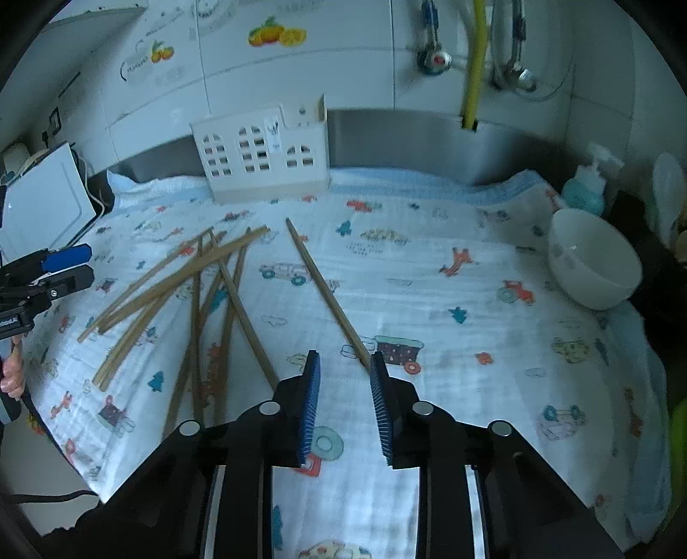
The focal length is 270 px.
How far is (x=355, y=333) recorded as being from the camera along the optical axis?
0.630ft

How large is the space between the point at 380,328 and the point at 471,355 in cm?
7.2

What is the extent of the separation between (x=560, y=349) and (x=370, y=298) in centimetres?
17.7

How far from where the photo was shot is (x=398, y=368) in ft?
0.564

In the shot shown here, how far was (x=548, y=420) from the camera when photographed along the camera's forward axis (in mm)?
125

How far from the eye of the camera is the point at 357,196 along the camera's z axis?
0.359 meters

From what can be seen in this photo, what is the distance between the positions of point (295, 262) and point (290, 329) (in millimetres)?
81

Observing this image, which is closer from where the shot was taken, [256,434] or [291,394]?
[256,434]

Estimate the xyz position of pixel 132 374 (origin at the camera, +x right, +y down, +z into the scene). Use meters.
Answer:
(-0.186, 0.081, 0.167)

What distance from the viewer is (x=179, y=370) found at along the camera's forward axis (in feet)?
0.567

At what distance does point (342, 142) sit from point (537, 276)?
343 millimetres

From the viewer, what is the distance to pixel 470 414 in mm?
141

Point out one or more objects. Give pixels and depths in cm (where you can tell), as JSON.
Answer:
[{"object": "soap bottle", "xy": [584, 193]}, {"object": "white bowl", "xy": [595, 266]}, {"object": "single chopstick", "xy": [326, 292], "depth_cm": 22.1}, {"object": "yellow hose", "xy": [472, 64]}, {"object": "white board", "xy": [42, 206]}]

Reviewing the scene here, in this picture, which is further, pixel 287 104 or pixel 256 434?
pixel 287 104

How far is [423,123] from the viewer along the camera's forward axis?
1.135ft

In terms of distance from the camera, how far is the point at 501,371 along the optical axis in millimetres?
160

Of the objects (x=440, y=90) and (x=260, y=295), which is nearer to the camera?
(x=260, y=295)

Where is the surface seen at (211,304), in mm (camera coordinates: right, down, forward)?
(-121, 22, 221)
